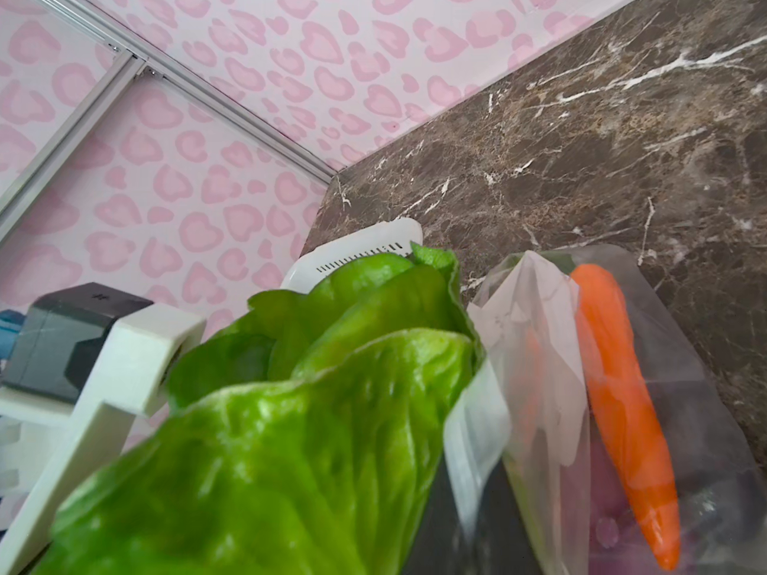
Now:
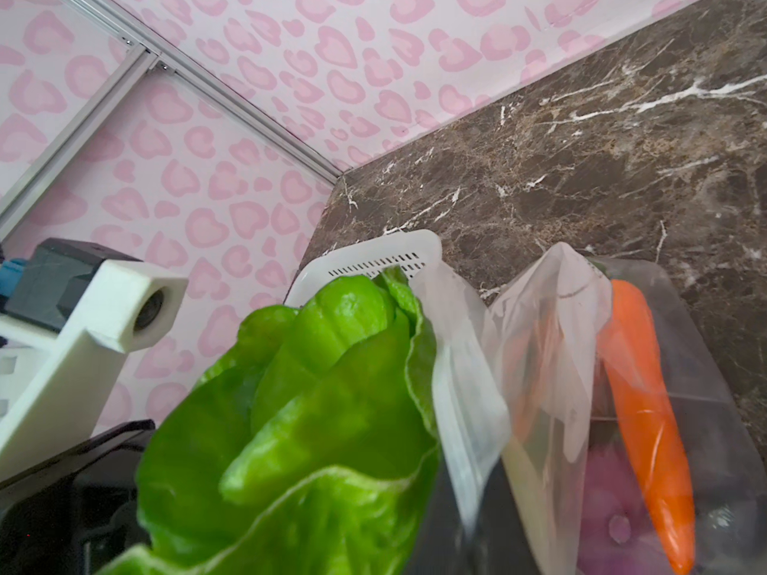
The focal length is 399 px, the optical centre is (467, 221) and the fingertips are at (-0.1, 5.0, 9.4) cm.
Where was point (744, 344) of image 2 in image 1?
[735, 319]
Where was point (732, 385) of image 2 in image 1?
[721, 364]
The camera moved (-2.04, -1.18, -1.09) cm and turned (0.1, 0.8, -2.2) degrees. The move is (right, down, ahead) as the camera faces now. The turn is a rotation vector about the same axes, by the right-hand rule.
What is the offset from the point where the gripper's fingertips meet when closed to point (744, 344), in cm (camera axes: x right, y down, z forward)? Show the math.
Match in image 1: (735, 319)
Lens distortion: small
Corrected for the turn = (735, 319) rotated by (-0.1, -0.8, 2.2) degrees = (723, 329)
Parallax in x = 723 − 744 = -21 px
Pixels from centre = 723 − 467 = 256 px
Depth = (focal length × move right − pixels from centre × move ahead) ÷ parallax = (399 × (-2.04) − 256 × (-1.09)) ÷ (-21) = (-813.96 − (-279.04)) ÷ (-21) = -534.92 ÷ (-21) = 25.5 cm
Right of the camera ≈ 17.7 cm
Down from the camera ≈ 7.4 cm
From the fingertips = (right, down, depth) − fingertips = (17.7, 7.4, 25.5) − (-0.1, 5.0, 9.4) = (17.8, 2.4, 16.1) cm
Would the fingertips close on that exact spot? no
